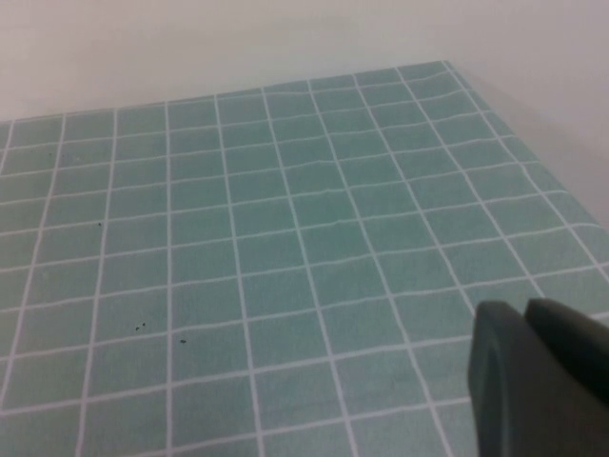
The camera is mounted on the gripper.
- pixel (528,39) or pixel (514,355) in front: pixel (514,355)
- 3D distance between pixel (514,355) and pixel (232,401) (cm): 28.8
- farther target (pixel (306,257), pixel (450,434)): pixel (306,257)
